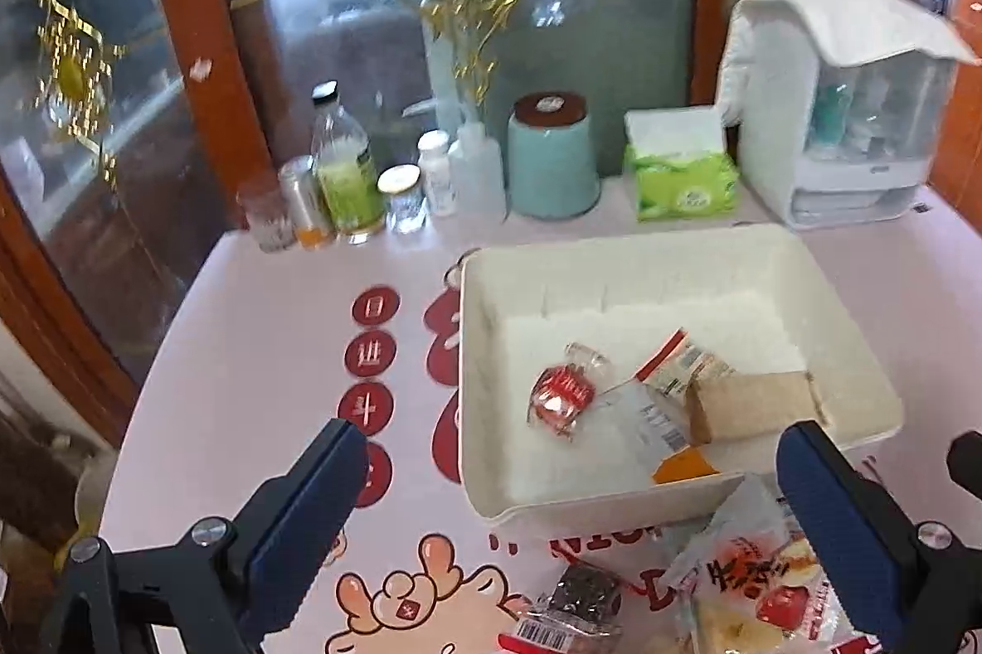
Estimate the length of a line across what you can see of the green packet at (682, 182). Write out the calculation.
Real span ≈ 7.1 cm
Edge pixels: (682, 159), (682, 217)
Span in pixels = 217 - 159 = 58 px
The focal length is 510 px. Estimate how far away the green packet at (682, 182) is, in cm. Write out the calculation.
Depth = focal length * real span / span in pixels = 510 * 7.1 / 58 = 62.4 cm
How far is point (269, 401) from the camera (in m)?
0.430
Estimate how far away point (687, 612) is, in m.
0.289
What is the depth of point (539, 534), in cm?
32.1
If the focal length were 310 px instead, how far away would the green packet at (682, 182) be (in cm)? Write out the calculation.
Depth = focal length * real span / span in pixels = 310 * 7.1 / 58 = 37.9 cm
